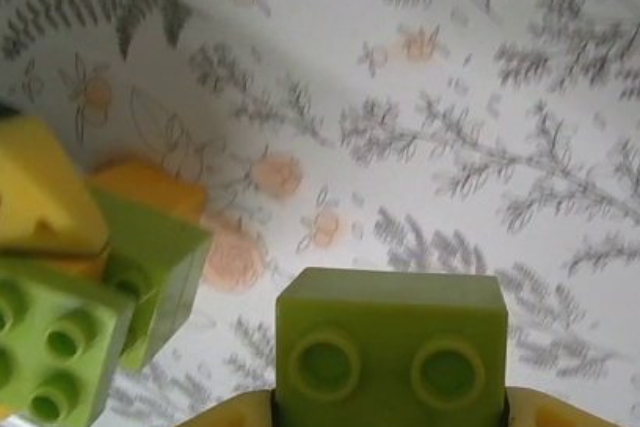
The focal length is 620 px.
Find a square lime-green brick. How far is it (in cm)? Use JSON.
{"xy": [391, 357], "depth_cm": 8.1}
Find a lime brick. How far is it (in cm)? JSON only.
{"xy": [157, 250], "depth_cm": 16.5}
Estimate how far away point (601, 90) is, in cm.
21.3
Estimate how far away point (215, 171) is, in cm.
23.0
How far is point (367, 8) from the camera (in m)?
0.213
